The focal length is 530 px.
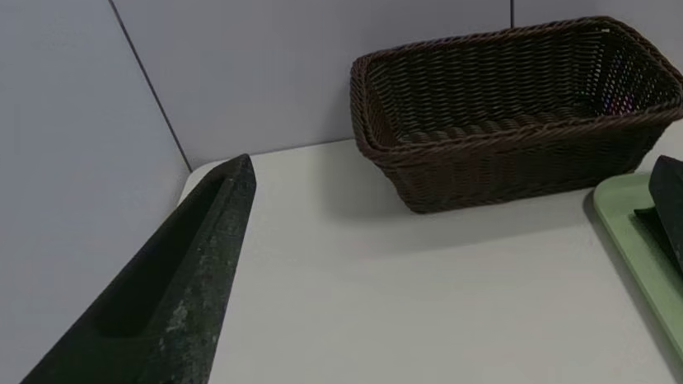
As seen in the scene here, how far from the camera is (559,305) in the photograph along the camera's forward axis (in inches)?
15.82

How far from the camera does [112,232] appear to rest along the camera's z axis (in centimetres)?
50.5

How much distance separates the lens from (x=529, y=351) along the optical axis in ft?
1.240

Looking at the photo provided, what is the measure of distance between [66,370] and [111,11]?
0.543 meters

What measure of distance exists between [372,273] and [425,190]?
0.289 feet

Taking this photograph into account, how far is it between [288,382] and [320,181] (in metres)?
0.239

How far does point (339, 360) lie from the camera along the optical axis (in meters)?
0.413

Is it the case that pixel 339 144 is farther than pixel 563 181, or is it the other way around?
pixel 339 144

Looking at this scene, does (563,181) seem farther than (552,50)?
No

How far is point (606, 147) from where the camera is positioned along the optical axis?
432 mm

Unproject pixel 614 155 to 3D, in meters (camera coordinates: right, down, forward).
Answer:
(0.241, -0.032, 0.444)

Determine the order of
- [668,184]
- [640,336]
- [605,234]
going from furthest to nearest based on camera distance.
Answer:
1. [605,234]
2. [640,336]
3. [668,184]

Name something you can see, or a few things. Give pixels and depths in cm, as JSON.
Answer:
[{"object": "dark basket", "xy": [516, 110], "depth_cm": 58.7}]

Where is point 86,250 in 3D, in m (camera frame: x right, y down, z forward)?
(-0.208, 0.048, 0.464)

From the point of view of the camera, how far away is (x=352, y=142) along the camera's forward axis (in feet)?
2.083

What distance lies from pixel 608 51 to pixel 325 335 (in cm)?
40.8

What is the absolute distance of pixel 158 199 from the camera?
0.595 meters

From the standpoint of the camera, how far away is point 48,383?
71mm
